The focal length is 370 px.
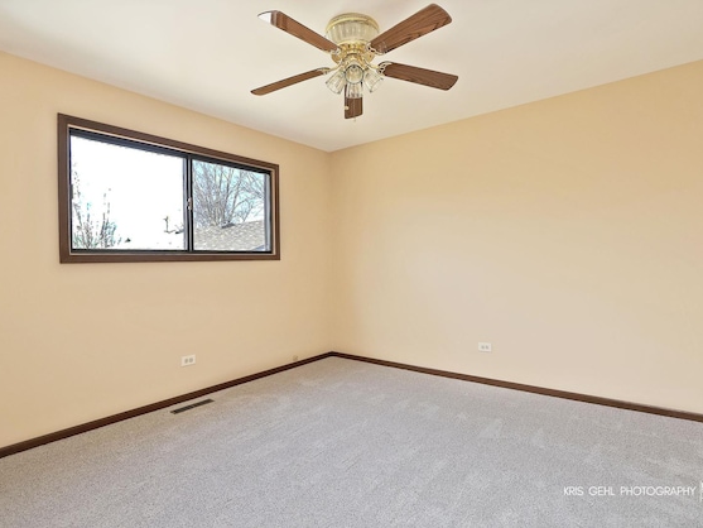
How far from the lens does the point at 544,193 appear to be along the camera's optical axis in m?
3.28

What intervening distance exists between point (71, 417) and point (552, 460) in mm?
3281

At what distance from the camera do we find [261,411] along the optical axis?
304 cm

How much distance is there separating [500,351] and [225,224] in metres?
3.04

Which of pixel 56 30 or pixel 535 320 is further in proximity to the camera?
pixel 535 320

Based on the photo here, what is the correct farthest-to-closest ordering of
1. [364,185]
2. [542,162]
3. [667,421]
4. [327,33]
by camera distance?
1. [364,185]
2. [542,162]
3. [667,421]
4. [327,33]

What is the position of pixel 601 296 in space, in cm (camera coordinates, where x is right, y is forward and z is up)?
(209, 302, -27)

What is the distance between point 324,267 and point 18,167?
3.10 meters

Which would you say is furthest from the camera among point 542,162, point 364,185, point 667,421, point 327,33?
point 364,185

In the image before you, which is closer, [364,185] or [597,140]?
[597,140]

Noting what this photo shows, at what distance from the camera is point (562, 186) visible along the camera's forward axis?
10.5 ft

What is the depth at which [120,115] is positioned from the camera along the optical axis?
117 inches

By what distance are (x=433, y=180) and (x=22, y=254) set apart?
3544 mm

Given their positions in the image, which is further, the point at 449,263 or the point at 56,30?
the point at 449,263

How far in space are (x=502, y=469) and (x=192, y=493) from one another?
174cm

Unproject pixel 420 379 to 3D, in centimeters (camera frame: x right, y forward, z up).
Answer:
(73, 380, -120)

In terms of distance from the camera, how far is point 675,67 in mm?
2693

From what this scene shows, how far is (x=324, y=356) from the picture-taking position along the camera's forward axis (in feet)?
15.6

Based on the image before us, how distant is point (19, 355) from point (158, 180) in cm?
165

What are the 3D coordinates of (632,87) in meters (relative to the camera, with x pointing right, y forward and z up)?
(2.23, 2.85, 1.39)

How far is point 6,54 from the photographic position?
2.44m

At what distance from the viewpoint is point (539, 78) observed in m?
2.87

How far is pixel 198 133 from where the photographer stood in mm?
3490
